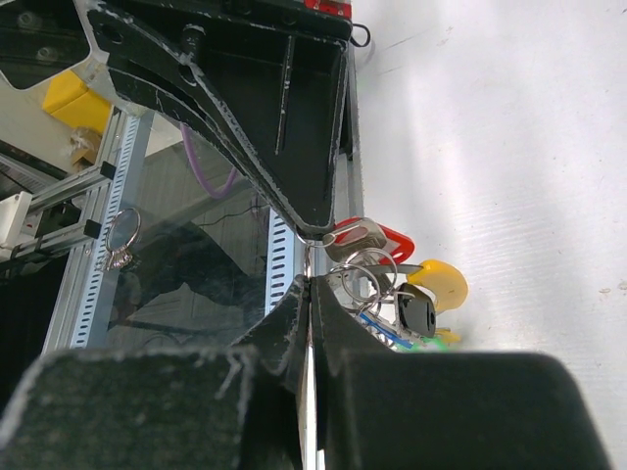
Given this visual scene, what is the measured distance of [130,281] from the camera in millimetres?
584

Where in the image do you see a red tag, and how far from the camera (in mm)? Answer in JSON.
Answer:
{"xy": [392, 238], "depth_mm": 158}

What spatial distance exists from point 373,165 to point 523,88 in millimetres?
166

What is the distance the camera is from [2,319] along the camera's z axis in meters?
0.804

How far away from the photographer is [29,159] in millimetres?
2317

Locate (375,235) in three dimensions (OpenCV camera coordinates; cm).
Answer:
(2.4, -0.1, 15.2)

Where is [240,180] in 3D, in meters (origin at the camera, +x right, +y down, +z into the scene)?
(-0.106, -0.081, 0.543)

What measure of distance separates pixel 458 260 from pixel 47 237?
74.4 cm

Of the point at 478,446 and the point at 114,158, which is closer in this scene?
the point at 478,446

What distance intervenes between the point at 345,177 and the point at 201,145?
29.6 centimetres

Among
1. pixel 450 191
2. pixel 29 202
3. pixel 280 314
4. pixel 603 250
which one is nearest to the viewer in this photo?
pixel 280 314

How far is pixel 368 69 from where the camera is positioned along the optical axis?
0.492 m

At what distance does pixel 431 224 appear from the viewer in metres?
0.372

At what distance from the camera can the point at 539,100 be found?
0.363m

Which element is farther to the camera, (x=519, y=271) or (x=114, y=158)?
(x=114, y=158)

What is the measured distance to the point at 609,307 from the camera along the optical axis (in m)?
0.279

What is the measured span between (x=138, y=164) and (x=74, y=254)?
200mm

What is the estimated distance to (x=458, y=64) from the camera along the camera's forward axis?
1.395ft
